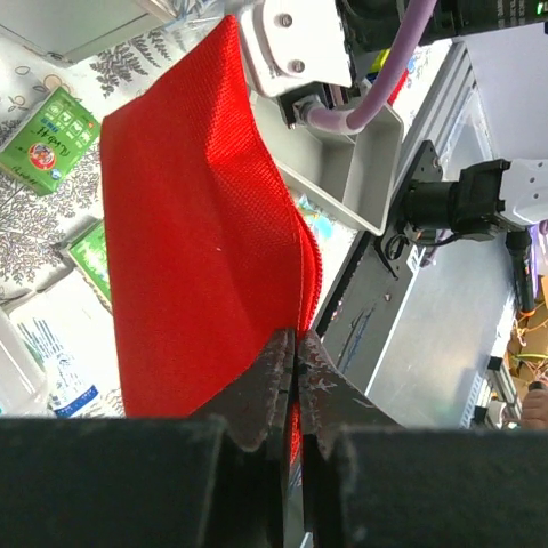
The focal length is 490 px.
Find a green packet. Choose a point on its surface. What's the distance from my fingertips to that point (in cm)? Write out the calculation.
Where the fingertips would meet: at (294, 341), depth ≈ 14.9 cm
Green packet: at (55, 136), depth ≈ 28.8 cm
Ahead = object depth - fingertip depth = 28.8 - 14.9 = 13.9 cm
Right of the fingertips ≈ -14.3 cm
Down from the fingertips ≈ -10.3 cm
Distance = sqrt(ahead^2 + right^2 + down^2) = sqrt(13.9^2 + (-14.3)^2 + (-10.3)^2) = 22.4 cm
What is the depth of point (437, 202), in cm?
61.9
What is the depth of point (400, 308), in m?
0.672
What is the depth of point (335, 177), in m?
0.509
